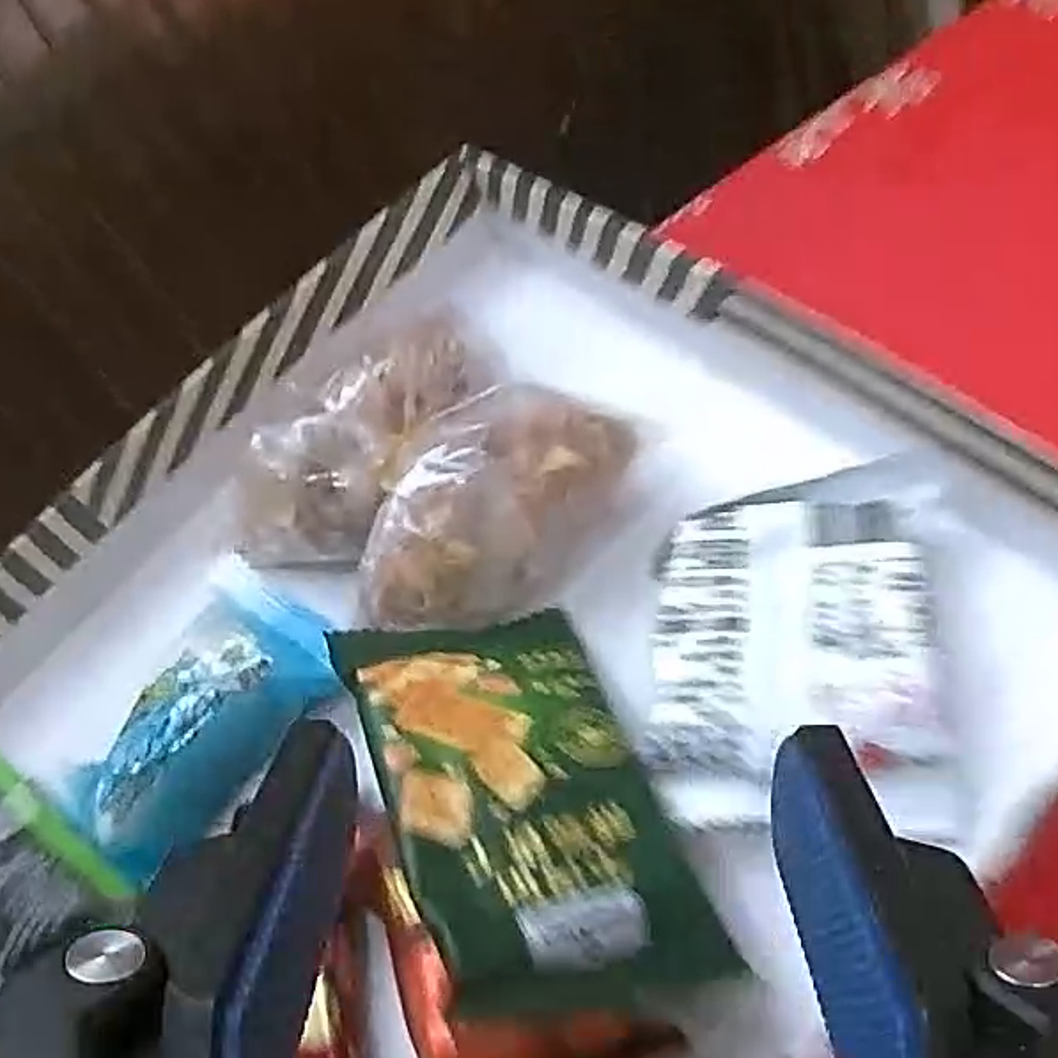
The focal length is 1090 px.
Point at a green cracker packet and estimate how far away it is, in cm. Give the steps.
Pixel: (539, 809)
Edge pixels: (398, 862), (645, 769)
Span in pixels = sqrt((645 - 398)^2 + (862 - 769)^2) = 264 px
Real span ≈ 4.8 cm
Distance = focal length * real span / span in pixels = 1090 * 4.8 / 264 = 19.8 cm
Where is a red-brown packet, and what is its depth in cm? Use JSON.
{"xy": [521, 1039], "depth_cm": 17.0}
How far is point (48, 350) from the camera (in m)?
0.420
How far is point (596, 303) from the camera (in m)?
0.285
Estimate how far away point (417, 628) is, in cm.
23.1
